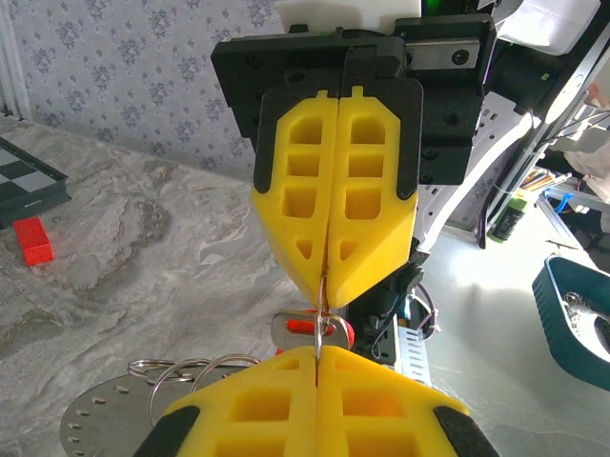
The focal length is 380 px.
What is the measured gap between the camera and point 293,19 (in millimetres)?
140

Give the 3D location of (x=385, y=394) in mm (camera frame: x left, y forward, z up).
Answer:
(-14, 71, -31)

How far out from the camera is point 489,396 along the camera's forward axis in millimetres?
494

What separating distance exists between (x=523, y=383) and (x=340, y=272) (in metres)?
0.551

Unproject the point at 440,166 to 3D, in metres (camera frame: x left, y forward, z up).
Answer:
(-0.058, 0.165, 0.028)

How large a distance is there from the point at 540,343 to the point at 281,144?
64.5 cm

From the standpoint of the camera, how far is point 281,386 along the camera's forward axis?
7.1 centimetres

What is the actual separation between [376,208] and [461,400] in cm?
46.7

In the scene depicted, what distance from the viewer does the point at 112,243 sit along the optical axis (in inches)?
21.22

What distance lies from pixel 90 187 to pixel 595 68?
2.813 feet

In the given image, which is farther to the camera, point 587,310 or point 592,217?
point 592,217

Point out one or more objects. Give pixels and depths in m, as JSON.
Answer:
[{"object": "checkered board", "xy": [24, 179], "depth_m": 0.537}, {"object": "red brick", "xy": [36, 240], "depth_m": 0.473}, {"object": "key", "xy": [307, 327], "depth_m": 0.114}, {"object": "teal bin", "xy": [557, 298], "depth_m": 0.595}]

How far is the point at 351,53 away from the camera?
4.93 inches

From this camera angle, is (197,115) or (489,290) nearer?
(489,290)

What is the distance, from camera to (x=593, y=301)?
0.686 metres

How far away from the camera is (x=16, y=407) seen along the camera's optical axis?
13.87 inches

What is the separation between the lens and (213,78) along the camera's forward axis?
28.23 inches

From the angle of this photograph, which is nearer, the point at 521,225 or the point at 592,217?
the point at 521,225
